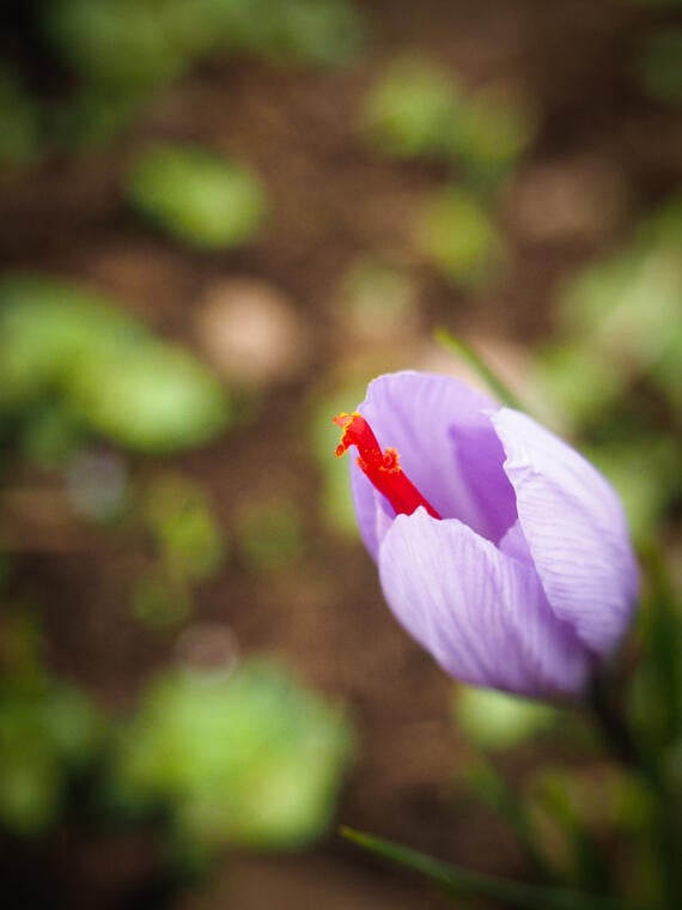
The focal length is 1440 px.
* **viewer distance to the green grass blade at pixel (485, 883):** 6.4 inches
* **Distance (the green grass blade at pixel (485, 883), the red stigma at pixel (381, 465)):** 2.1 inches
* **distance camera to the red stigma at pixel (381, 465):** 5.5 inches
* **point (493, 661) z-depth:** 5.8 inches
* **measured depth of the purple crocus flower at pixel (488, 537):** 5.9 inches
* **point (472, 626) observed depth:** 5.7 inches
